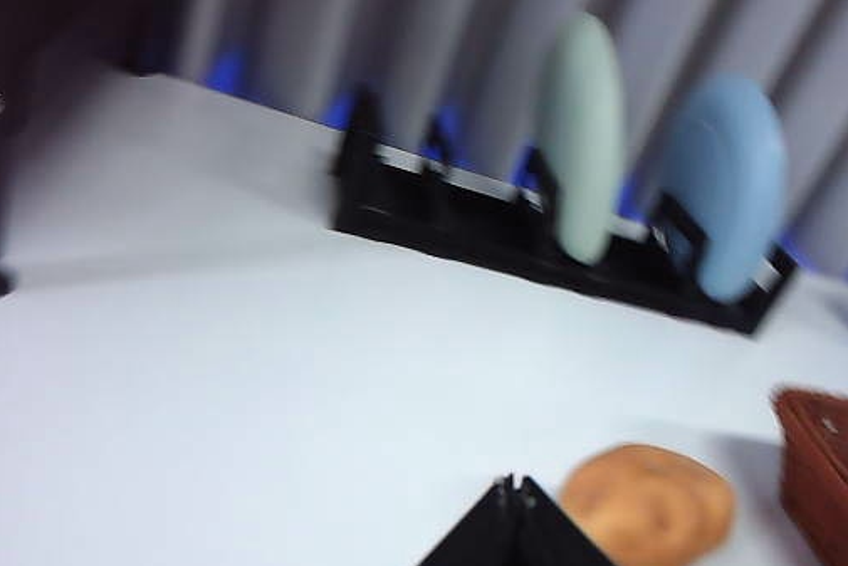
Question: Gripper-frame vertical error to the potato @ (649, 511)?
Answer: 11.3 centimetres down.

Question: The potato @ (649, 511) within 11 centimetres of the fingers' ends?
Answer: Nope.

